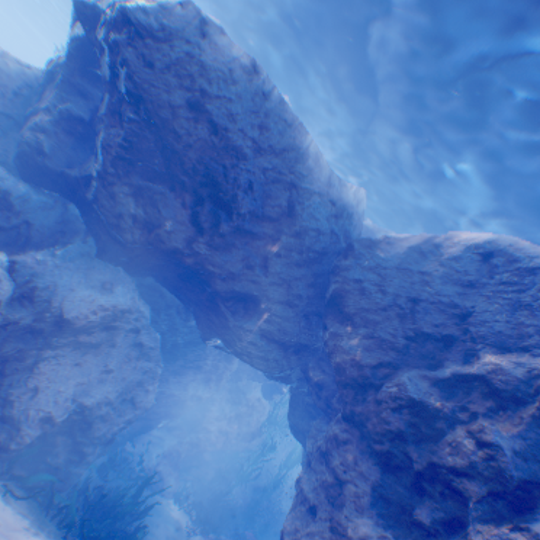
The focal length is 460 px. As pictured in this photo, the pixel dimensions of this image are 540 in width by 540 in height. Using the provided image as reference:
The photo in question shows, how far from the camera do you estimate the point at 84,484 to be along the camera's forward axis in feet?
31.1

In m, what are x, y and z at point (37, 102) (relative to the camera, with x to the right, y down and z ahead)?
(-4.30, -3.01, 9.57)

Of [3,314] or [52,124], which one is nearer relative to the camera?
[3,314]

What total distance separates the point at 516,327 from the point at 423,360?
1.40 metres

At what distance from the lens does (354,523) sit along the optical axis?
6.07 metres

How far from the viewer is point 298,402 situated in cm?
1061

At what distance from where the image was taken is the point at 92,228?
871 centimetres

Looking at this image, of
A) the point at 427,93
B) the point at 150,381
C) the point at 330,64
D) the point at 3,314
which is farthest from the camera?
the point at 330,64

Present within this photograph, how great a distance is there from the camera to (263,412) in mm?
16597

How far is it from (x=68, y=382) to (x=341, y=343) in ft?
15.6

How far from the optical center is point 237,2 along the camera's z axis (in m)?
16.2

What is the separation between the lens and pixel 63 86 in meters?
8.74

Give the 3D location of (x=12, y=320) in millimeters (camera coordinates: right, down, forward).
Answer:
(-3772, 790, 7061)

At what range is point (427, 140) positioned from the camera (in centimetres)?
1361

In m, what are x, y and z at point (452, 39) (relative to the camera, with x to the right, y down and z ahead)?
(3.78, -4.62, 10.18)

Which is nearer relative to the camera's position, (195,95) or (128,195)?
(195,95)

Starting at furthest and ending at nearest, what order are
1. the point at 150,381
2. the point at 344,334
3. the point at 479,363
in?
the point at 150,381, the point at 344,334, the point at 479,363

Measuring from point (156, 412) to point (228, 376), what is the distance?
233 centimetres

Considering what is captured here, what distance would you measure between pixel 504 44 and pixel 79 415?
34.3 ft

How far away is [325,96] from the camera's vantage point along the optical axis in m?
16.4

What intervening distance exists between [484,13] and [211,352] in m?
9.18

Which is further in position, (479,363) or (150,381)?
(150,381)

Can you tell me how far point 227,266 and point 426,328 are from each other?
3.41 metres
